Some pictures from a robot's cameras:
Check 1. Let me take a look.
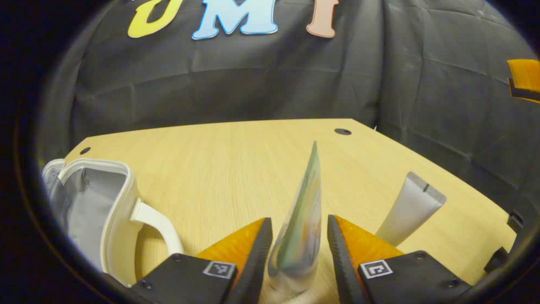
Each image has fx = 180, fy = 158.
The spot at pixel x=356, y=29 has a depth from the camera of 64 centimeters.
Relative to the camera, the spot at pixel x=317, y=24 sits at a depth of 64 centimeters.
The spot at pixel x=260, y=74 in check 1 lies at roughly 77 centimeters from the camera.
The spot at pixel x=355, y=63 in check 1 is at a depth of 76 centimeters.
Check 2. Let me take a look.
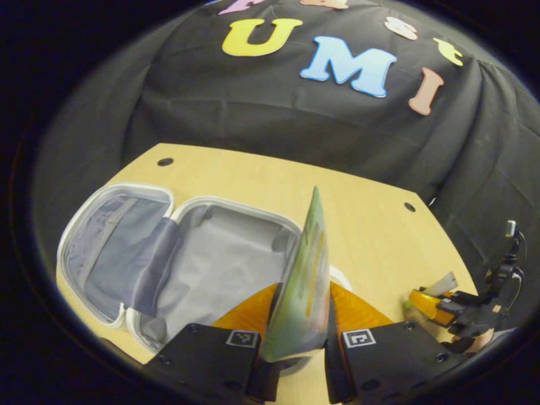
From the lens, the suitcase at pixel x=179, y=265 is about 27 centimeters away.
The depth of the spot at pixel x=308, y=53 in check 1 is 73 centimeters.
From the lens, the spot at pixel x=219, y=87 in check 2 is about 71 centimeters away.
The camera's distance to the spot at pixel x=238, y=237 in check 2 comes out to 35 centimeters.
